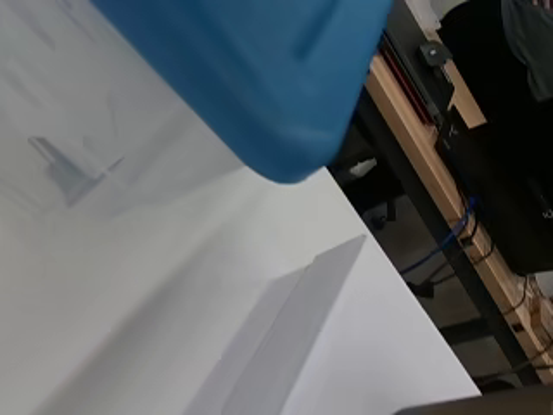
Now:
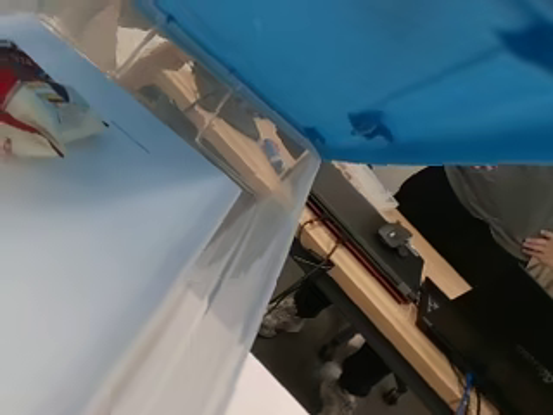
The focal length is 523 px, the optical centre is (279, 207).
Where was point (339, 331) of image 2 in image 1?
[344, 156]
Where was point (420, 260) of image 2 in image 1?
[451, 86]
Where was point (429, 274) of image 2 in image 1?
[456, 103]
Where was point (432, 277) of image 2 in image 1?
[458, 107]
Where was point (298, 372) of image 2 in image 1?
hidden
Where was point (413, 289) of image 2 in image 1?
[440, 112]
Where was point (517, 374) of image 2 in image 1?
[519, 205]
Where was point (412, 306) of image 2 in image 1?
[434, 129]
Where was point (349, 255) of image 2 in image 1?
[387, 66]
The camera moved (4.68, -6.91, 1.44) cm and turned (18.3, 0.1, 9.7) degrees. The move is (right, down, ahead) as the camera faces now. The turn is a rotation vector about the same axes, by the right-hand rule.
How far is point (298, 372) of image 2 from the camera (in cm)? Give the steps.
Match in image 1: hidden, so can't triangulate
Depth ≈ 198.1 cm
